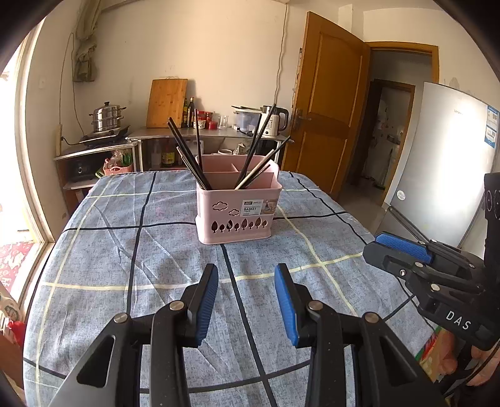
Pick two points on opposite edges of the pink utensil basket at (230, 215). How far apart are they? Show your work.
True size ≈ 14.5 cm
Edges: (196, 199), (277, 201)
Size in pixels = sqrt((277 - 196)^2 + (201 - 199)^2) = 81 px
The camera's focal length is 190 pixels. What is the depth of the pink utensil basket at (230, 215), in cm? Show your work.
Distance from the camera = focal length * true size / size in pixels = 190 * 14.5 / 81 = 34.0 cm
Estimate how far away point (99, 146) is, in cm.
94.6
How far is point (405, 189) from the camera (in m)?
0.760
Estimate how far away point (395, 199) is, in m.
0.832
